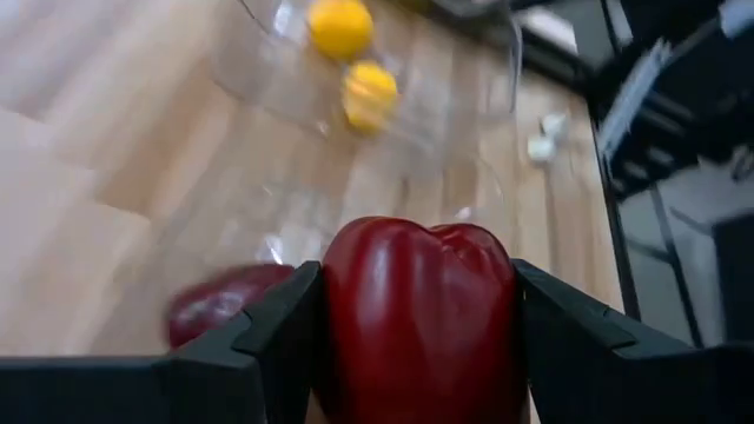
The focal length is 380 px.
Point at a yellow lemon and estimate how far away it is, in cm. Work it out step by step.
Location: (342, 25)
Endpoints: (310, 30), (372, 30)
Span in pixels = 372 - 310 = 62 px
Real span ≈ 6.1 cm
Distance from the camera = focal length × real span / span in pixels = 380 × 6.1 / 62 = 37.4 cm
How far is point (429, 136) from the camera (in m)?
0.40
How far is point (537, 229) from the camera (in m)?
0.40
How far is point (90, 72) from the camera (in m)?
0.29
